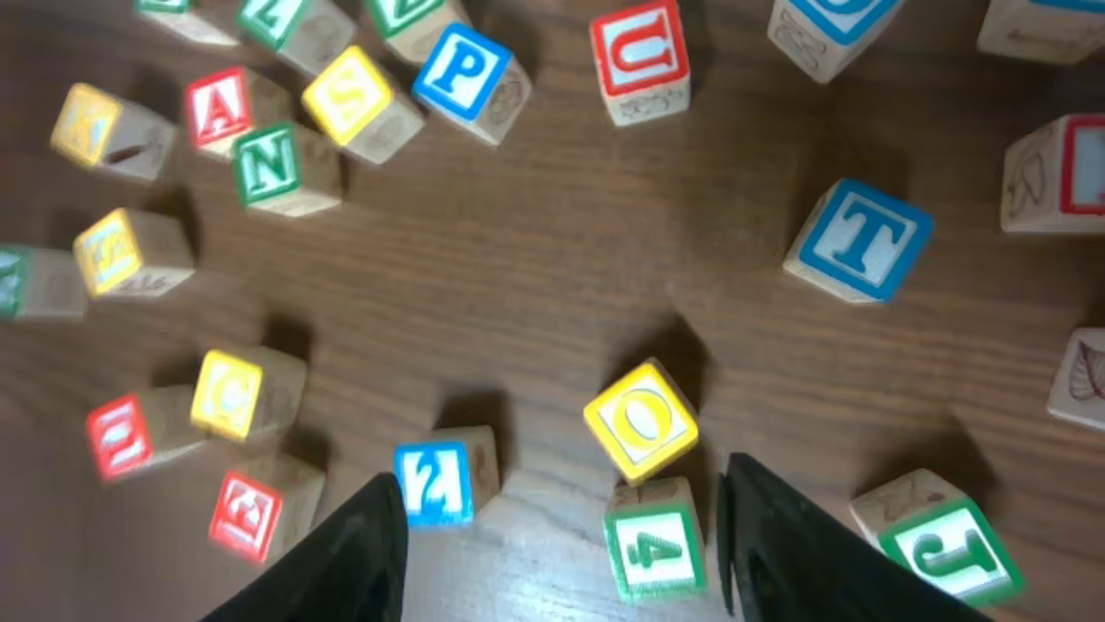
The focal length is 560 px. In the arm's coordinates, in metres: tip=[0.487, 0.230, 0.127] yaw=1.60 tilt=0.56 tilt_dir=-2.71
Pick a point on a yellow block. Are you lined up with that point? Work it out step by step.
Yellow block: at (643, 424)
Where the gripper would land: (618, 435)
Error right in the image ≈ 0.008 m
Error up in the image ≈ 0.004 m
Image right, in the arm's axes = (cos(yaw), sin(yaw)) = (cos(1.60), sin(1.60)) = (-0.029, 1.000)
Image up, in the arm's axes = (-sin(yaw), cos(yaw)) = (-1.000, -0.029)
Move = error right × image right + error up × image up = 0.008 × (-0.029, 1.000) + 0.004 × (-1.000, -0.029) = (-0.004, 0.008) m
New position = tip + move = (0.487, 0.230) + (-0.004, 0.008) = (0.483, 0.238) m
Distance to move = √((-0.004)² + 0.008²) = 0.009 m
Lined up (within 0.02 m)? 0.009 < 0.02, so yes
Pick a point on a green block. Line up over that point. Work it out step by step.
Green block: at (653, 543)
Where the gripper would land: (618, 435)
Error right in the image ≈ 0.011 m
Error up in the image ≈ -0.035 m
Image right, in the arm's axes = (cos(yaw), sin(yaw)) = (cos(1.60), sin(1.60)) = (-0.029, 1.000)
Image up, in the arm's axes = (-sin(yaw), cos(yaw)) = (-1.000, -0.029)
Move = error right × image right + error up × image up = 0.011 × (-0.029, 1.000) + (-0.035) × (-1.000, -0.029) = (0.035, 0.012) m
New position = tip + move = (0.487, 0.230) + (0.035, 0.012) = (0.522, 0.242) m
Distance to move = √(0.035² + 0.012²) = 0.037 m
Lined up before moving (within 0.02 m)? 0.037 ≥ 0.02, so no
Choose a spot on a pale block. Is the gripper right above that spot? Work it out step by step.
Pale block: at (270, 493)
Where the gripper would land: (618, 435)
Error right in the image ≈ -0.142 m
Error up in the image ≈ -0.030 m
Image right, in the arm's axes = (cos(yaw), sin(yaw)) = (cos(1.60), sin(1.60)) = (-0.029, 1.000)
Image up, in the arm's axes = (-sin(yaw), cos(yaw)) = (-1.000, -0.029)
Move = error right × image right + error up × image up = -0.142 × (-0.029, 1.000) + (-0.030) × (-1.000, -0.029) = (0.034, -0.141) m
New position = tip + move = (0.487, 0.230) + (0.034, -0.141) = (0.521, 0.089) m
Distance to move = √(0.034² + (-0.141)²) = 0.145 m
Lined up (within 0.02 m)? 0.145 ≥ 0.02, so no
